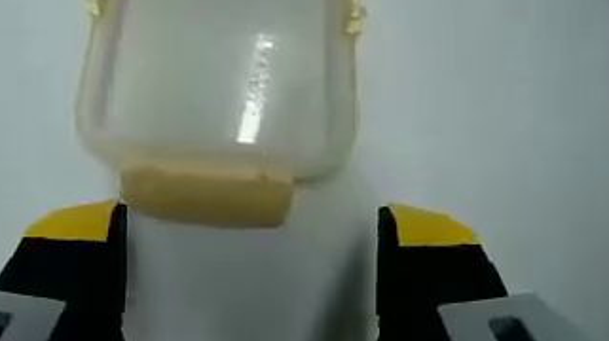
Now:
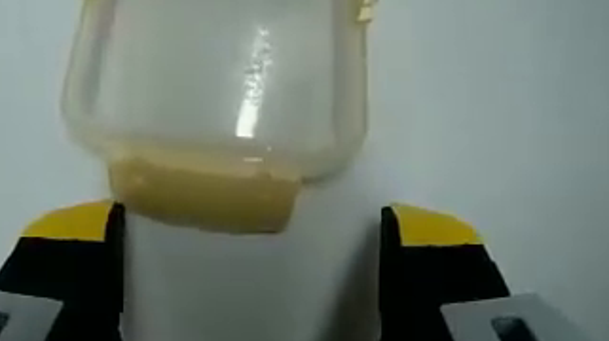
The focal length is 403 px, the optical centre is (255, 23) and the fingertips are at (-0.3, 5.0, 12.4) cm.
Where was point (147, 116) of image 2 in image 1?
[153, 126]
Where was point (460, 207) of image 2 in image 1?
[451, 202]
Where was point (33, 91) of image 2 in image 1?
[45, 104]
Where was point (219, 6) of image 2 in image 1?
[219, 18]
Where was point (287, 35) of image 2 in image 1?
[283, 45]
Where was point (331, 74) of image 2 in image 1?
[323, 83]
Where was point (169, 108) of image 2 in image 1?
[174, 118]
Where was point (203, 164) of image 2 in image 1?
[206, 169]
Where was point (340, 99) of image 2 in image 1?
[332, 106]
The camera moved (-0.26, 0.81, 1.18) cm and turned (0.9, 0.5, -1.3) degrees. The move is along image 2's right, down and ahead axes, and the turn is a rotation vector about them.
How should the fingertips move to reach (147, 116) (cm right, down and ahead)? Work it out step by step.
Match in image 1: (153, 126)
Lens distortion: small
Without the rotation = (153, 126) rotated by (-0.9, -0.5, 1.3) degrees = (146, 131)
Parallax in y = 131 - 116 = 15 px
Pixels from centre = 131 - 23 = 108 px
Depth = (focal length * move down - pixels from centre * move ahead) / parallax = (403 * 0.81 - 108 * 1.18) / 15 = (326.43 - 127.44) / 15 = 198.99 / 15 = 13.3 cm
Right of the camera ≈ -3.7 cm
Down from the camera ≈ 3.2 cm
Offset = (right, down, depth) - fingertips = (-3.7, 3.2, 13.3) - (-0.3, 5.0, 12.4) = (-3.4, -1.8, 0.9) cm
If I closed now, would that point be between the fingertips? no
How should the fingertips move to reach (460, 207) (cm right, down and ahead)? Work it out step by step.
Match in image 1: (451, 202)
Lens distortion: too large to triangulate
Estimated depth ≈ 13.1 cm
Right of the camera ≈ 8.0 cm
Down from the camera ≈ 7.2 cm
Offset = (right, down, depth) - fingertips = (8.0, 7.2, 13.1) - (-0.3, 5.0, 12.4) = (8.3, 2.2, 0.7) cm
If I closed now, would that point be between the fingertips? no
